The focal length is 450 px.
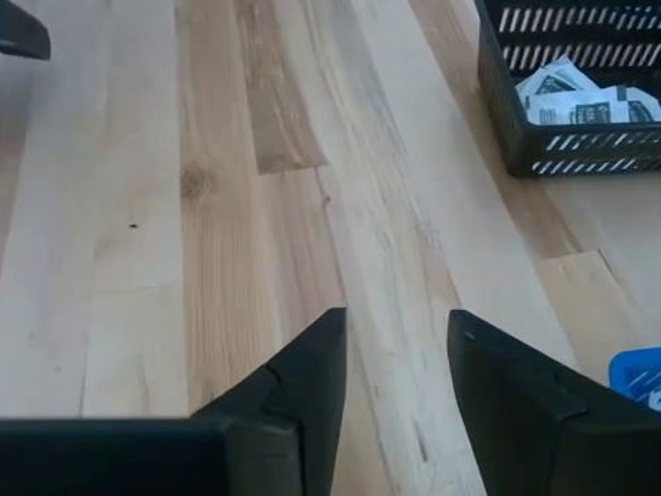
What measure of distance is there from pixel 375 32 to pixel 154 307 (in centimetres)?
23.9

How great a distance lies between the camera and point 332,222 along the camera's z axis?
23.7 cm

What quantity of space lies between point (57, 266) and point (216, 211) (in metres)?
0.08

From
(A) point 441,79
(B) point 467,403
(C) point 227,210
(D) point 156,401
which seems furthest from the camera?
(A) point 441,79

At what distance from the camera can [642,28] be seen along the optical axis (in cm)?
26.9

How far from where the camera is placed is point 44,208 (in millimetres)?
243

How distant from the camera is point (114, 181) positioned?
253mm

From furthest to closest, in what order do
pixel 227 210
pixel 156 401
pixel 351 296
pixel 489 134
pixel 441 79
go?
pixel 441 79 > pixel 489 134 > pixel 227 210 > pixel 351 296 > pixel 156 401

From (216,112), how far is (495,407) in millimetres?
251

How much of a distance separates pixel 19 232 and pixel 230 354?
131mm

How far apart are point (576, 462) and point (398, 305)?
6.30 inches

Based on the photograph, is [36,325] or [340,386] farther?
[36,325]

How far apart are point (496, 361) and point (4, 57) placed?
0.36 meters

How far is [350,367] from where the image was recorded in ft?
0.65

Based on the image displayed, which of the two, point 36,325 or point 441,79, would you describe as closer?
point 36,325

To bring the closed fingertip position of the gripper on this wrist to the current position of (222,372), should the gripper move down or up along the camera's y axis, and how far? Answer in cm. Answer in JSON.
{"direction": "down", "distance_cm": 3.6}

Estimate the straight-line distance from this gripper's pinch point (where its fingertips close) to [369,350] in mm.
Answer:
98

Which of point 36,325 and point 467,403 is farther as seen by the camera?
point 36,325

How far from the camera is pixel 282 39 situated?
31.3 cm

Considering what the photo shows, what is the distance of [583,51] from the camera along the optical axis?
0.28 meters

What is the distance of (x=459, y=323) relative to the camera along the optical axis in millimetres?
96

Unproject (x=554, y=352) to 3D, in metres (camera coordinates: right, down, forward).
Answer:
(0.103, 0.048, 0.200)

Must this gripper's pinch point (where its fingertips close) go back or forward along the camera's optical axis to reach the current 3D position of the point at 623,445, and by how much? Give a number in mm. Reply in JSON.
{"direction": "back", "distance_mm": 63}

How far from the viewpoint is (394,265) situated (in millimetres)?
224

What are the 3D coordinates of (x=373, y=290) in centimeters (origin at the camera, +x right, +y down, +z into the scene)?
(2.1, 2.0, 21.7)

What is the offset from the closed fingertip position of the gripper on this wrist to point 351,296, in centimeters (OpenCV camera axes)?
(-0.6, 0.5, 10.8)

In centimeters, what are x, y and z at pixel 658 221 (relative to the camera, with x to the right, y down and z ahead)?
(18.1, -1.5, 23.4)
